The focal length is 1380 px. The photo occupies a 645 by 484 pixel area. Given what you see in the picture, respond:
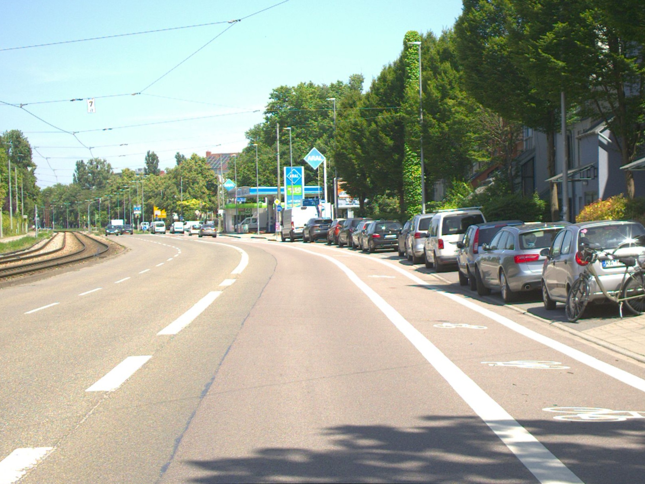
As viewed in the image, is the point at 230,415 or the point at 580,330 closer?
the point at 230,415

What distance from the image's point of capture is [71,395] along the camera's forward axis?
1193cm

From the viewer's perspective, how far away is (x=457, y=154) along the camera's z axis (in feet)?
225

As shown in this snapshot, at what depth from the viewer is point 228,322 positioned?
65.5 feet

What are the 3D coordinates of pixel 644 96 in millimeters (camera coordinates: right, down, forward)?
(9178, -4126, 39425)

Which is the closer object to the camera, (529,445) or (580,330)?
(529,445)

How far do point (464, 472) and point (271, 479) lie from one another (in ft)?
3.95

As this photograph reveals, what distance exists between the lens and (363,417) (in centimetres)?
1064

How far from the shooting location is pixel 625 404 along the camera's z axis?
38.6ft

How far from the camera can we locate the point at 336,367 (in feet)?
46.3

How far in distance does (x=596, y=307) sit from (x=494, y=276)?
8090 mm

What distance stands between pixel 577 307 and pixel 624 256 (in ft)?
3.72

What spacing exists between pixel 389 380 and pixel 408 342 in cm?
422

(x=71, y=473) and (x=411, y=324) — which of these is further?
(x=411, y=324)

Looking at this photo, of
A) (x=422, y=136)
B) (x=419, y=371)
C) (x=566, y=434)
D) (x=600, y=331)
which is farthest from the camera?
(x=422, y=136)

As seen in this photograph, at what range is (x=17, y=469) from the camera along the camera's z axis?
27.7 ft

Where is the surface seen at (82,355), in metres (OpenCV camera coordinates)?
(-2.71, 1.27, 15.59)

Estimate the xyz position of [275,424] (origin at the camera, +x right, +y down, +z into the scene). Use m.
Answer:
(-0.35, 1.33, 10.20)

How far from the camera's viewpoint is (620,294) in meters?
21.3

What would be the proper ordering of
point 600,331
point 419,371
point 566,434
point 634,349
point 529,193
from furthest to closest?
point 529,193 → point 600,331 → point 634,349 → point 419,371 → point 566,434

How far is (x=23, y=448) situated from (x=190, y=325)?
9.93 m

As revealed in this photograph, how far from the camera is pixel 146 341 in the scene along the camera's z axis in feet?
56.3

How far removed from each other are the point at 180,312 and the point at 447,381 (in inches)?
384
